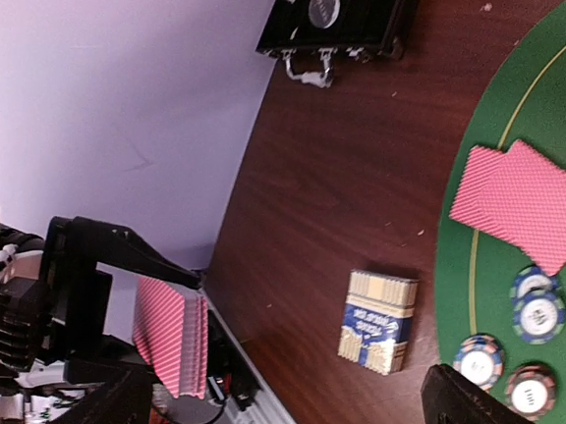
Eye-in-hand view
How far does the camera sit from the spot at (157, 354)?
about 186 millimetres
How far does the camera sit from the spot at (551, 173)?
about 187 millimetres
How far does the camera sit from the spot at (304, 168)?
about 439 millimetres
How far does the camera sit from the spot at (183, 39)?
about 490 millimetres
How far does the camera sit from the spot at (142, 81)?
about 490 millimetres
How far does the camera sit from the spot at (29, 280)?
about 134 millimetres
